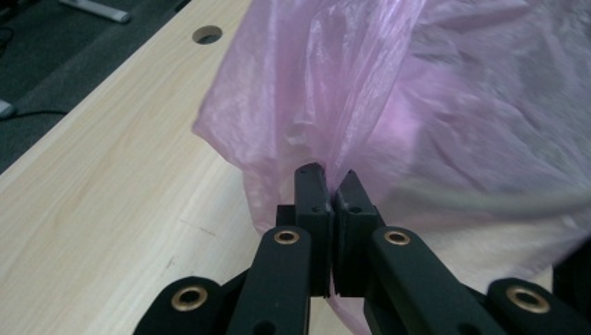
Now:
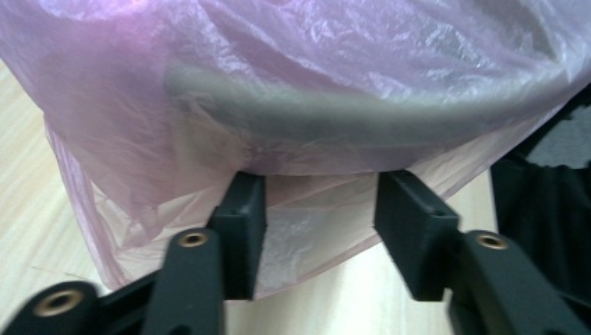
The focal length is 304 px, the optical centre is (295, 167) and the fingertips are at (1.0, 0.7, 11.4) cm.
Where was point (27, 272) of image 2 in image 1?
[177, 223]
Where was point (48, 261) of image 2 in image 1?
[189, 218]
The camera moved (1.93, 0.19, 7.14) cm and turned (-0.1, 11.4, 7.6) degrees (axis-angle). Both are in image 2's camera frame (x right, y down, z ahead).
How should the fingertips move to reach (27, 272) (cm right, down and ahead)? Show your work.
Match in image 1: (177, 223)
Lens distortion: small
Corrected for the turn = (177, 223) rotated by (0.1, -11.4, -7.6) degrees = (111, 249)
Parallax in x = 111 - 27 = 84 px
Pixels from centre = 111 - 295 = -184 px
Depth = (focal length × move right - pixels from centre × move ahead) / parallax = (304 × 1.93 - (-184) × 7.14) / 84 = (586.72 - (-1313.76)) / 84 = 1900.48 / 84 = 22.6 cm
Right of the camera ≈ -20.2 cm
Down from the camera ≈ 7.9 cm
Offset = (right, down, depth) - fingertips = (-20.2, 7.9, 22.6) - (1.0, 0.7, 11.4) = (-21.2, 7.2, 11.2) cm
Between the fingers? no
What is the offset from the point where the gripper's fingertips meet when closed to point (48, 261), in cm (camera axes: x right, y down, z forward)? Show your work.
Match in image 1: (189, 218)
Lens distortion: small
Corrected for the turn = (189, 218) rotated by (0.1, -11.4, -7.6) degrees = (124, 241)
Parallax in x = 124 - 48 = 76 px
Pixels from centre = 124 - 295 = -171 px
Depth = (focal length × move right - pixels from centre × move ahead) / parallax = (304 × 1.93 - (-171) × 7.14) / 76 = (586.72 - (-1220.94)) / 76 = 1807.66 / 76 = 23.8 cm
Right of the camera ≈ -19.6 cm
Down from the camera ≈ 7.4 cm
Offset = (right, down, depth) - fingertips = (-19.6, 7.4, 23.8) - (1.0, 0.7, 11.4) = (-20.6, 6.7, 12.4) cm
Between the fingers? no
